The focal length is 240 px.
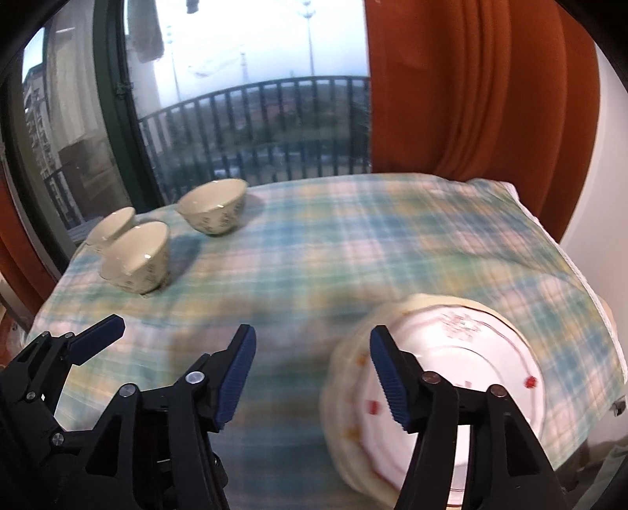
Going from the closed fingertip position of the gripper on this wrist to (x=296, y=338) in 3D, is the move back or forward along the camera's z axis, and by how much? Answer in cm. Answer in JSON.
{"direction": "forward", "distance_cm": 11.6}

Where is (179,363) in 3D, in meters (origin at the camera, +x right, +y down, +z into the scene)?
(-0.147, 0.105, 0.224)

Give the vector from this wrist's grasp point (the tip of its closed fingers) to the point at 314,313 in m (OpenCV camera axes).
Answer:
(0.001, 0.013, 0.138)

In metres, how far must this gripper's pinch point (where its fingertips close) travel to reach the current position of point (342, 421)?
0.08

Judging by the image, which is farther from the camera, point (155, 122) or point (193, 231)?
point (155, 122)

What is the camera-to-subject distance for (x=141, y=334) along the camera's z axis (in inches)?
9.80

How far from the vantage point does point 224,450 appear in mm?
160

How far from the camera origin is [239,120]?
0.55 metres

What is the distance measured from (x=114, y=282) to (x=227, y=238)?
20.1cm

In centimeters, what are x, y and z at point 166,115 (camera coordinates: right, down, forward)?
(-41.9, -44.0, 49.7)

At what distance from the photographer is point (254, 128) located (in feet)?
1.87

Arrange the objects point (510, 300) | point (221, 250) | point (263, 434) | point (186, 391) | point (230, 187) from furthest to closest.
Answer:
point (230, 187)
point (221, 250)
point (510, 300)
point (263, 434)
point (186, 391)

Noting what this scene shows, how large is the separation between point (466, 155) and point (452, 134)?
0.227ft

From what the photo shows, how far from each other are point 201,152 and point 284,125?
0.26 m

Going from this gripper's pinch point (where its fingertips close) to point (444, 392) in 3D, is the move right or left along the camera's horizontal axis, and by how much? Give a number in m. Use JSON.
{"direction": "right", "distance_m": 0.042}

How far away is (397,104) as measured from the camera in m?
0.40

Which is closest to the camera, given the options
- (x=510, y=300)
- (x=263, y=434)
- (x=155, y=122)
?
(x=263, y=434)

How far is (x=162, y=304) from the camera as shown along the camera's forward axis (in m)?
0.29

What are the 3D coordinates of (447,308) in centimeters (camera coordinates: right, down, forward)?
(12.5, 3.6, 19.8)

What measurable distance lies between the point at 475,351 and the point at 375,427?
122 mm

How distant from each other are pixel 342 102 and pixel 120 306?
673 mm

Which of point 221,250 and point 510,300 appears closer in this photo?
point 510,300

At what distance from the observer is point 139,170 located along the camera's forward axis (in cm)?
55.5

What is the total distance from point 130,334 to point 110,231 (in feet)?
0.91

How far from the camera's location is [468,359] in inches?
7.05

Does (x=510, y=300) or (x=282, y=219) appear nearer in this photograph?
(x=510, y=300)

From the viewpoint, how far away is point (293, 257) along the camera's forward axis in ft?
1.11
